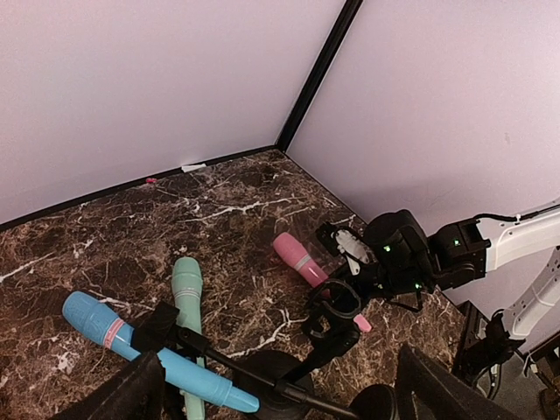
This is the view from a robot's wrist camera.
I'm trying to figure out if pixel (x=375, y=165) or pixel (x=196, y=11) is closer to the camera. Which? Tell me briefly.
Weighing pixel (x=375, y=165) against pixel (x=196, y=11) for camera distance, the nearer is pixel (x=196, y=11).
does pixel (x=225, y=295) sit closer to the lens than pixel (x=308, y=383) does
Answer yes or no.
no
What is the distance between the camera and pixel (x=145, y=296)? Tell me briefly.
The depth of pixel (x=145, y=296) is 0.393 metres.
